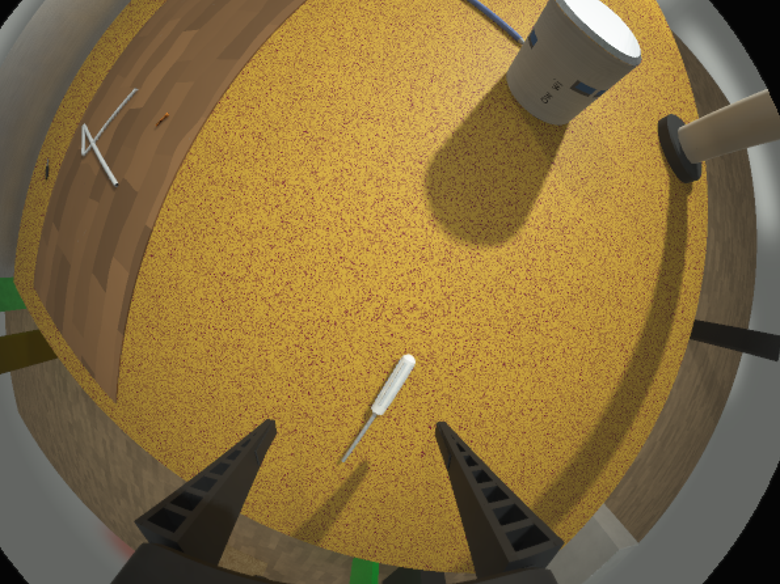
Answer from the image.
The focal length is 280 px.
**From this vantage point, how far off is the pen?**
around 0.168 meters

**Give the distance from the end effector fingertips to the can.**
around 0.269 meters

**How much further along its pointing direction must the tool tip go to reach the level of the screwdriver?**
around 0.046 meters

